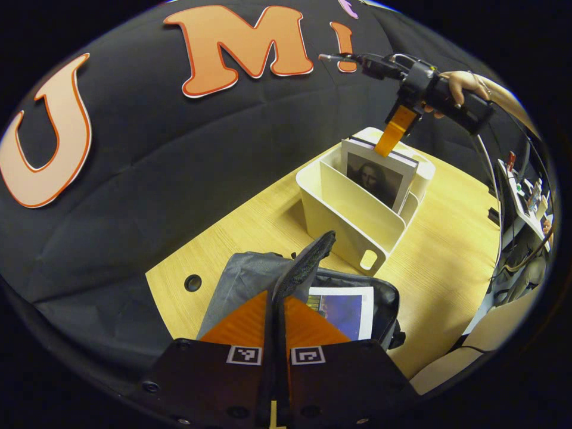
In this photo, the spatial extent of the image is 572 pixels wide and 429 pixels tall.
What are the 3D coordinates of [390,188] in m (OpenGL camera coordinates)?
(0.212, 0.059, -0.340)

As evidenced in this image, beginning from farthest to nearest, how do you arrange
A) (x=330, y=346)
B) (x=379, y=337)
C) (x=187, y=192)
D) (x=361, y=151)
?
(x=187, y=192) > (x=361, y=151) > (x=379, y=337) > (x=330, y=346)

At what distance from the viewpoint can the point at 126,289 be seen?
42.1 cm

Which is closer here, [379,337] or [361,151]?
[379,337]

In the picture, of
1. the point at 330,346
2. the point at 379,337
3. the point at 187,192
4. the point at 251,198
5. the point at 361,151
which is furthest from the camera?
the point at 251,198

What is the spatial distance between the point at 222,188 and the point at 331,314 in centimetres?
44.1

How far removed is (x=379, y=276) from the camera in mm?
375

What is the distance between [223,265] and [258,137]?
0.399 metres

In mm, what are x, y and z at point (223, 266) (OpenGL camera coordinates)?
(-164, -158, -468)

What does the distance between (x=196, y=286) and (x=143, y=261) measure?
20.1 cm

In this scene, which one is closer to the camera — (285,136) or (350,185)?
(350,185)

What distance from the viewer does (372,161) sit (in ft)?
1.118

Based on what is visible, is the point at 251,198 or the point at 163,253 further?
the point at 251,198

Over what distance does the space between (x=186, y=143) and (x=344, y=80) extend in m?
0.589

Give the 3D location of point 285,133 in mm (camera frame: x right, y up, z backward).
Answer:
(3, 270, -515)

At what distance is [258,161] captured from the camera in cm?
52.5

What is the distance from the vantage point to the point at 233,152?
441mm

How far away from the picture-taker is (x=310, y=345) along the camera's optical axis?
71 mm

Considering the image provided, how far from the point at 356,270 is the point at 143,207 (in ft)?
1.726

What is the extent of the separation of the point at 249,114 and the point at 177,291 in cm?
55.8

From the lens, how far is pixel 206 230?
0.566 meters

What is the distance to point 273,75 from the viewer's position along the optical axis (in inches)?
13.36

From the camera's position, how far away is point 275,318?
102mm
